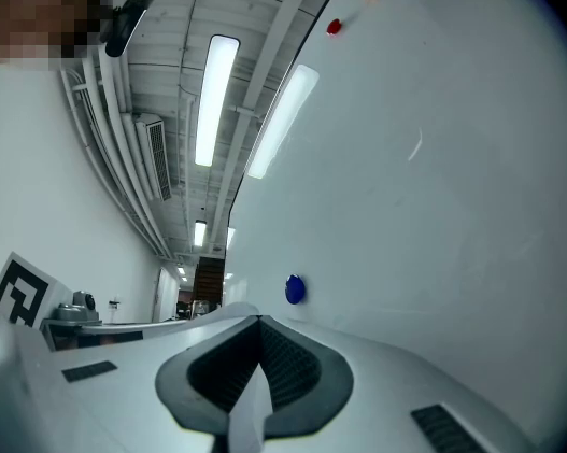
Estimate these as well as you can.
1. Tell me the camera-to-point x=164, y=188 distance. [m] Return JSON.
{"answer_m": 1.830}
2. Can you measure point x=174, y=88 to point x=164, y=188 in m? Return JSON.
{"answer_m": 1.284}
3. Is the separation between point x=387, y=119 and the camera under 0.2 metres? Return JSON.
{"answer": true}
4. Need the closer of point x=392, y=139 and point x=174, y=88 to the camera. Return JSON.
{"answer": "point x=392, y=139"}
